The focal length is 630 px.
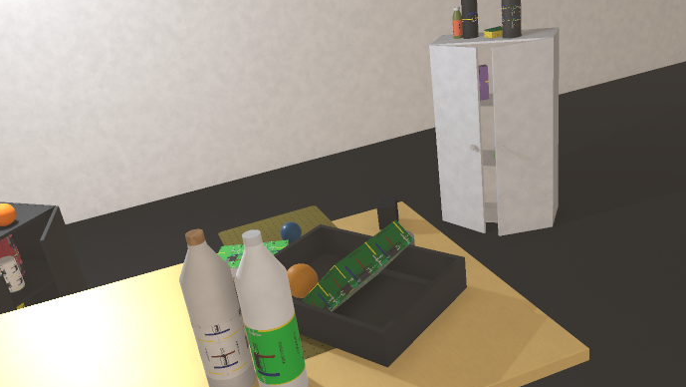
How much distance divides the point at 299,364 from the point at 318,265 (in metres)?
0.448

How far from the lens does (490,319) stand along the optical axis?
1231mm

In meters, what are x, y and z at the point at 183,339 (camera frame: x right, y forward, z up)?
(-0.335, 1.310, -0.306)

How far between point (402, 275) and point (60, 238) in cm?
142.7

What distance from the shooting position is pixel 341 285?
1208mm

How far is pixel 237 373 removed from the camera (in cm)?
111.0

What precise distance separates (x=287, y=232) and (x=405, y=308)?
0.530 meters

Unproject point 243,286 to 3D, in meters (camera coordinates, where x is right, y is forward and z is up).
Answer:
(-0.160, 1.007, -0.150)

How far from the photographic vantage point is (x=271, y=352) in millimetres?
1047

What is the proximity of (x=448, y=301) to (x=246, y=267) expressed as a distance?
1.564 ft

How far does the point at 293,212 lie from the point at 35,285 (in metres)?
1.140

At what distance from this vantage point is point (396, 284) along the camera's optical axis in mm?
1388

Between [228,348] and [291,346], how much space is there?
0.115 meters

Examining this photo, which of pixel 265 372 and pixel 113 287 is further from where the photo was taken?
pixel 113 287

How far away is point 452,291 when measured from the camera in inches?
50.97

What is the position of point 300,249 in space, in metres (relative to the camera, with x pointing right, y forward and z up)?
(-0.102, 1.496, -0.134)

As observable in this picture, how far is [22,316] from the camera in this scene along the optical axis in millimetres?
1490

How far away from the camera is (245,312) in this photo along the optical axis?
3.383ft

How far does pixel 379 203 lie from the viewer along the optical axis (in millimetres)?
1648
